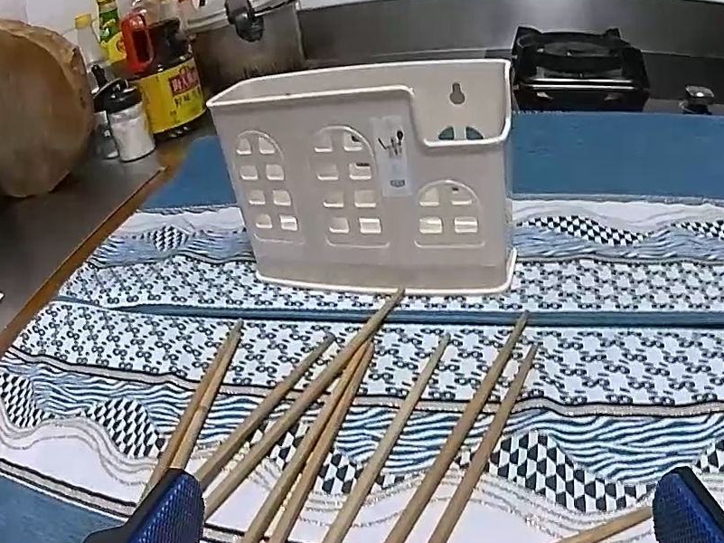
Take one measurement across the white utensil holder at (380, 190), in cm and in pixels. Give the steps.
Physical size ≈ 15.7 cm
Edges: (360, 66), (364, 290)
Apparent size = √((364 − 360)² + (290 − 66)²) = 224 px
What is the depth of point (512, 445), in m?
0.279
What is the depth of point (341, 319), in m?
0.371
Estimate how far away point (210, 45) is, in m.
0.868
